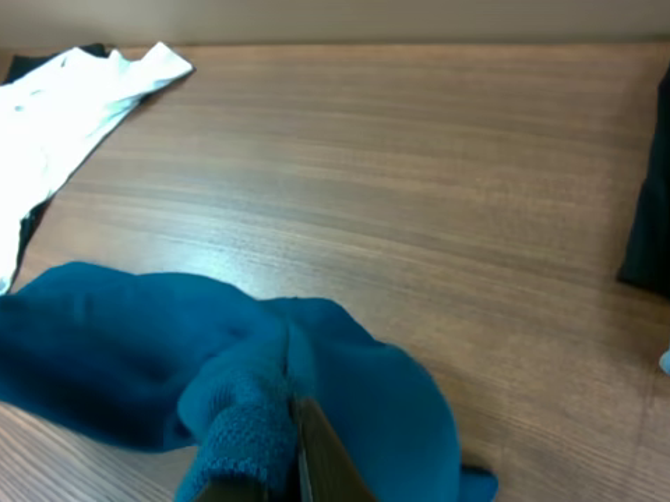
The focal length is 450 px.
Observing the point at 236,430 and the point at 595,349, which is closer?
the point at 236,430

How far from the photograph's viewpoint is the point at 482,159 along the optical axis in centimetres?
42.9

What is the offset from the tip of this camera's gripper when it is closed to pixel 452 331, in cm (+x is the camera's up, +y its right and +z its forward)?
(-3.1, 10.4, 28.6)

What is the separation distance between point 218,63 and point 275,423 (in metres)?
0.599

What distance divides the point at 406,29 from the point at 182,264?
0.349m

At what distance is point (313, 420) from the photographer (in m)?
0.078

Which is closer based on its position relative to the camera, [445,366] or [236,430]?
[236,430]

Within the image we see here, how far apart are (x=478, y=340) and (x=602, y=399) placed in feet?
0.293

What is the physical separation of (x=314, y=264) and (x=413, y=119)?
0.179 m

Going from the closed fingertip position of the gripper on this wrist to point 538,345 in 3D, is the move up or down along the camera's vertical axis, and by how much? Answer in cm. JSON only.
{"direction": "down", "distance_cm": 3.7}

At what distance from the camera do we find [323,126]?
497 millimetres

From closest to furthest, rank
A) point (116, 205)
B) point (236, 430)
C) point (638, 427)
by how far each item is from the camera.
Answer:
point (236, 430), point (638, 427), point (116, 205)

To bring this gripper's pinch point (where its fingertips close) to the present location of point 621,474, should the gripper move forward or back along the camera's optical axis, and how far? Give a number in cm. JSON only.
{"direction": "forward", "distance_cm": 22.3}

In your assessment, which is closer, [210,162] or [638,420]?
[638,420]

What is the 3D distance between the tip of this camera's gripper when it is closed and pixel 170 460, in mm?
377

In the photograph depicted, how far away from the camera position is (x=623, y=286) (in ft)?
1.178

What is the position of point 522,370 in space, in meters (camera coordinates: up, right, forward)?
(-0.090, 0.141, 0.356)

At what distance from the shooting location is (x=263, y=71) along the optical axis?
1.823ft

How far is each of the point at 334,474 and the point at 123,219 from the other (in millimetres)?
543

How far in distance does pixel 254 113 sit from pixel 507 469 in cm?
43.7

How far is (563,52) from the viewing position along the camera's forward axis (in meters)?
0.446

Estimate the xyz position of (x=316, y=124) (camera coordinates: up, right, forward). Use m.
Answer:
(0.140, -0.022, 0.500)

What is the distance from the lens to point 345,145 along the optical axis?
1.571 feet

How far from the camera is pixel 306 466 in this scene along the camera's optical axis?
6.3 cm

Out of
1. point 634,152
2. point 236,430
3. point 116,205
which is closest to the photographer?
point 236,430

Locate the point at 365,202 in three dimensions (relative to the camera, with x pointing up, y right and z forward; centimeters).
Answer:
(4.7, 2.8, 44.7)

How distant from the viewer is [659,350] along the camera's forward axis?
337 mm
